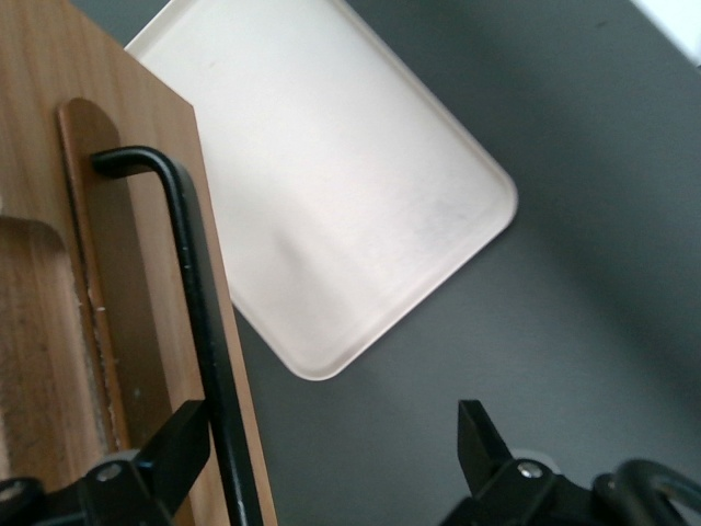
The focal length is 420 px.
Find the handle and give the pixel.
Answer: (198,297)
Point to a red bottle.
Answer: not in frame
